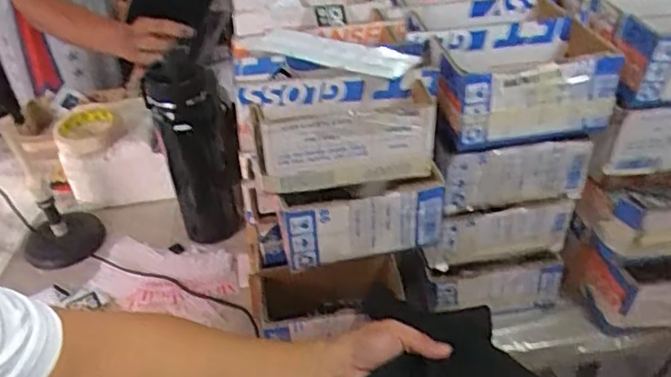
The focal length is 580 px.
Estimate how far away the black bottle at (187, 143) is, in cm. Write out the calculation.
Edge pixels: (176, 69), (227, 238)
Actual span ≈ 23.2 cm
Span in pixels = √((227 - 176)² + (238 - 69)²) = 177 px
Depth = focal length × actual span / span in pixels = 580 × 23.2 / 177 = 76.0 cm
